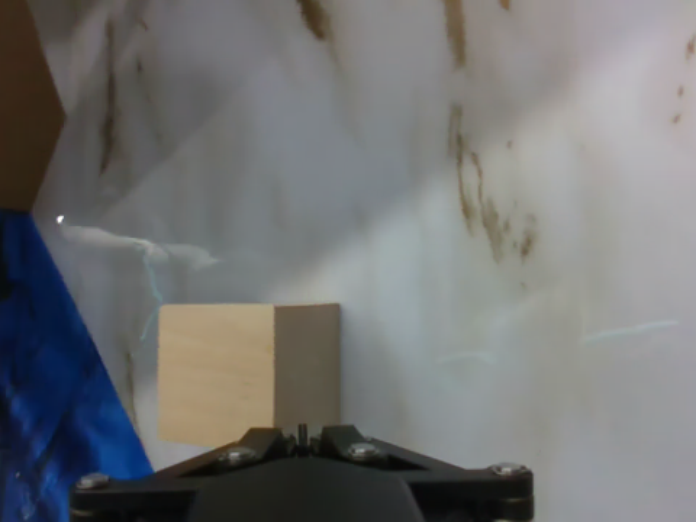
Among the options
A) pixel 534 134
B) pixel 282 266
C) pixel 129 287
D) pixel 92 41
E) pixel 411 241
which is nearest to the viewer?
pixel 534 134

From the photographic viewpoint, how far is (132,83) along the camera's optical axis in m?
0.38

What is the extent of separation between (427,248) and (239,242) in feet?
0.34

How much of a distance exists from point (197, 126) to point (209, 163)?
0.074 feet

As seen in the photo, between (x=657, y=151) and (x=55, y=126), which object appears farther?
(x=55, y=126)

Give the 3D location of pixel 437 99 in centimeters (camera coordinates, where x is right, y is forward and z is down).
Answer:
(4.0, 29.7, -7.3)

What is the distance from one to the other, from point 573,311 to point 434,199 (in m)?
0.07

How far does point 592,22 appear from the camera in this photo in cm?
27.0

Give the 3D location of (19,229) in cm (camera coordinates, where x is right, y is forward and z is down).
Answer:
(-20.6, 40.1, -2.0)

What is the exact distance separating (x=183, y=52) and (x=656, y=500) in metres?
0.31

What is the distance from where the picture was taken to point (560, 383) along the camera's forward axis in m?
0.27

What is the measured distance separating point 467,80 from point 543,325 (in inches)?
4.35

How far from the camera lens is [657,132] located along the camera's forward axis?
0.26 m

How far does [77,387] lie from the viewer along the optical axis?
371 millimetres

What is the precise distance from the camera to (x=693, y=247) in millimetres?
249

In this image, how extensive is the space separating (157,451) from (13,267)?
0.464 feet

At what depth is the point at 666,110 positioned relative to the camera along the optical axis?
0.26 m

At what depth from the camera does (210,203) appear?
35.0 cm

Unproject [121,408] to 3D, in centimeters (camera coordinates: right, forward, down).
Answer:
(-12.9, 36.8, 8.4)

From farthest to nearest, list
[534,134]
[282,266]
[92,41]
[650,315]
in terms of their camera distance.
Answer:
[92,41] → [282,266] → [534,134] → [650,315]

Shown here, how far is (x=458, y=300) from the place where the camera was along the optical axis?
0.940 feet

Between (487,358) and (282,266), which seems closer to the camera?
(487,358)

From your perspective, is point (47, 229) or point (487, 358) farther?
point (47, 229)
